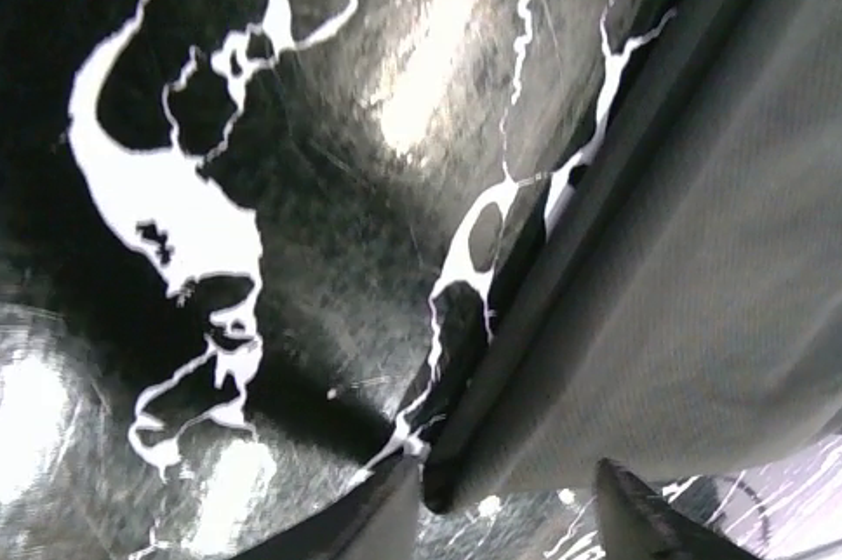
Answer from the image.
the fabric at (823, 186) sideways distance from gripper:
2.9 in to the right
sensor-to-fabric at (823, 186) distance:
6.1 in
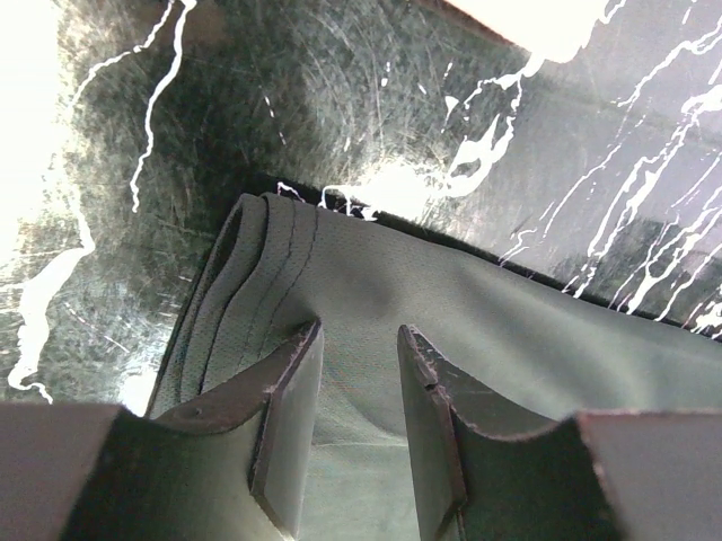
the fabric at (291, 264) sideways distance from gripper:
0.8 in to the left
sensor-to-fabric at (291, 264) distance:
5.2 in
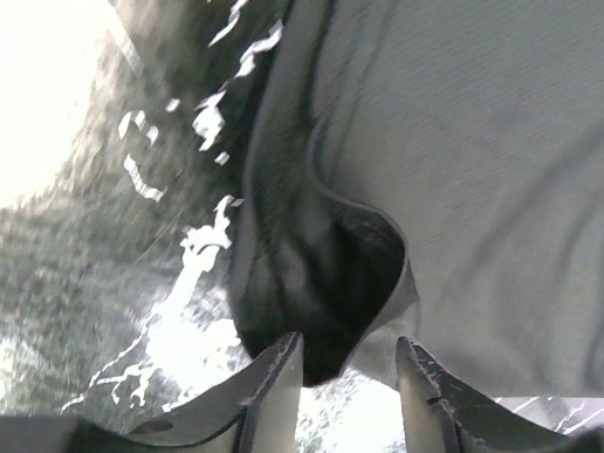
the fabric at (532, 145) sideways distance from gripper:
2.4 in to the right
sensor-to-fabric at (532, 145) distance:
5.9 in
